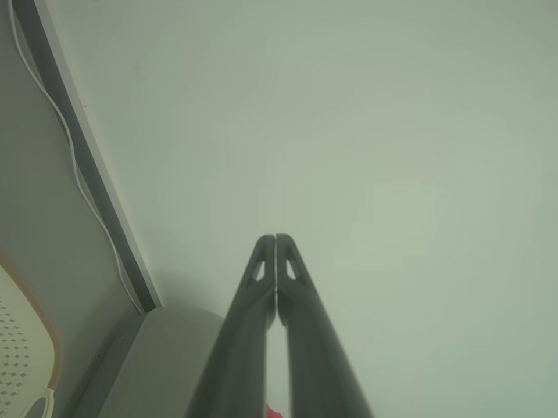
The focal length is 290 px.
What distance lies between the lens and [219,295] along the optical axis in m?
0.912

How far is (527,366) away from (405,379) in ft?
1.442

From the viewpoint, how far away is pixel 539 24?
52.0 centimetres

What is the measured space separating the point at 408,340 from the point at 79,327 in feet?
3.258

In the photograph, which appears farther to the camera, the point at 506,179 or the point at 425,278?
the point at 425,278

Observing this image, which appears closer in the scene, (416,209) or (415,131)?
(415,131)

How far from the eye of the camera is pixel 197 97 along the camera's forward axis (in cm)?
61.9

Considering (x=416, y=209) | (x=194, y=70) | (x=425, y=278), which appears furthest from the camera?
(x=425, y=278)

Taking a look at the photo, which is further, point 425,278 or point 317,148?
point 425,278

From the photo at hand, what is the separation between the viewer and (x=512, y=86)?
57.6 centimetres

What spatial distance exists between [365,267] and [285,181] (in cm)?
35.4

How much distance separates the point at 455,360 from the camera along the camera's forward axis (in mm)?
986

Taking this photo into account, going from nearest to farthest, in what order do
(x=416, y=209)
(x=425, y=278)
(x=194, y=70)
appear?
(x=194, y=70) < (x=416, y=209) < (x=425, y=278)

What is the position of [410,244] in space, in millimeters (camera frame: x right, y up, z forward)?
(363, -97, 772)

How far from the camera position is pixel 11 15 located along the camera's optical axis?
20.72 inches

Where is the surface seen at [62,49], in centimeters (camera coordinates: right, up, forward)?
(-44.8, 33.3, 58.1)

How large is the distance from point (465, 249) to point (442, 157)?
0.290 m

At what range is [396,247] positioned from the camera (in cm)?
77.9

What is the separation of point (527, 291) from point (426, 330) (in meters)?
0.318

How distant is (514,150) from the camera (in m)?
0.638

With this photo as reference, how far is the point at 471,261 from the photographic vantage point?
0.783 m

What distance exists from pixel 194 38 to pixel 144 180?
35.7 cm

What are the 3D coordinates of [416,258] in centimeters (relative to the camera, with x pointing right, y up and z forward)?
(39.0, -13.9, 79.1)
